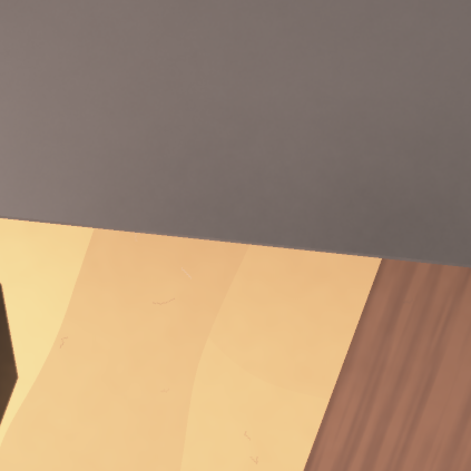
Prompt: How far does the arm still need to advance before the fingertips are even with the box at (226, 65)?
Response: approximately 6.4 cm

Prompt: Tell me the sideways offset of the box at (226, 65) relative to the end effector.
Response: 0.7 cm left

